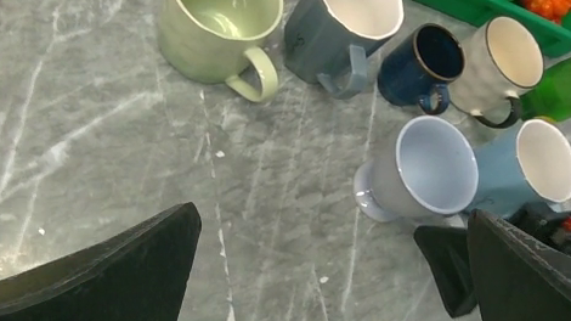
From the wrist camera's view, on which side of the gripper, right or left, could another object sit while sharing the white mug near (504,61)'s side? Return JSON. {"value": "right"}
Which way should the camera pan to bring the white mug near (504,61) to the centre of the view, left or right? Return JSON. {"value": "right"}
